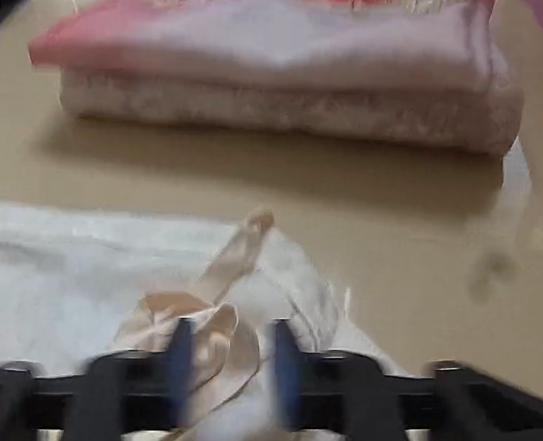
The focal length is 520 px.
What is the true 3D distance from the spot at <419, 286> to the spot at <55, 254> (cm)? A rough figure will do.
15 centimetres

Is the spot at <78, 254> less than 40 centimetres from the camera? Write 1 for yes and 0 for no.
1

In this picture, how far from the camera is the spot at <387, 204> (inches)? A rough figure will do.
9 inches

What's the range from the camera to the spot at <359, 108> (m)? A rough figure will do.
0.24 metres

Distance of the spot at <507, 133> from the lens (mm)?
238 millimetres

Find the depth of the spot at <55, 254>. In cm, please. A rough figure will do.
21 centimetres

